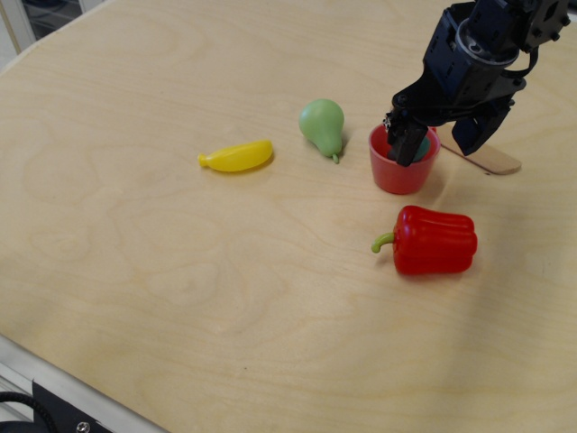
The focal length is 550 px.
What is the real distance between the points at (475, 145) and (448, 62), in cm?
8.9
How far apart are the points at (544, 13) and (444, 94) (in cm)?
8.5
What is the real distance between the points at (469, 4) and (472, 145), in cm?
10.9
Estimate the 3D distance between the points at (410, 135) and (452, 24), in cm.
7.5
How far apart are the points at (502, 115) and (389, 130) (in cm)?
8.5
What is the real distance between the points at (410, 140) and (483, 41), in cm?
8.2
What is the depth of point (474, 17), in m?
0.32
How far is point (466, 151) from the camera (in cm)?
43.0
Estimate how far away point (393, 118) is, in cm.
37.5
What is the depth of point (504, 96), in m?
0.39
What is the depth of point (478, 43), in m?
0.33
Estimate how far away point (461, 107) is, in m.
0.37
